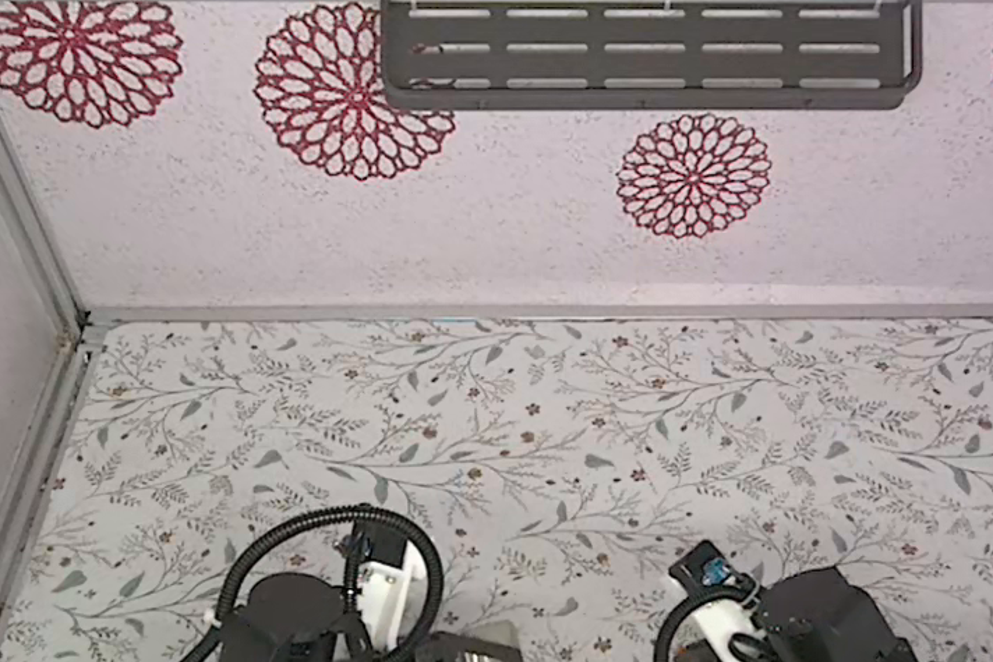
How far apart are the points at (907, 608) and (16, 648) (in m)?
0.838
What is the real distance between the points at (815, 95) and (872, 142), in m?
0.202
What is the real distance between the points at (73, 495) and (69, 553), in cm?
7.8
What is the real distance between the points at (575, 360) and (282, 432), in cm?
33.8
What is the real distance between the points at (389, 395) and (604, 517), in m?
0.282
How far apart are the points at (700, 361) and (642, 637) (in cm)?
36.1
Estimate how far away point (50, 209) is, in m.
1.157
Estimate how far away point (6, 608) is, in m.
1.004
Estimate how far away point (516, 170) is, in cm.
113.8
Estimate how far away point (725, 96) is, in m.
0.946
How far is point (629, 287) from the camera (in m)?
1.265
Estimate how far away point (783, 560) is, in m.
1.028
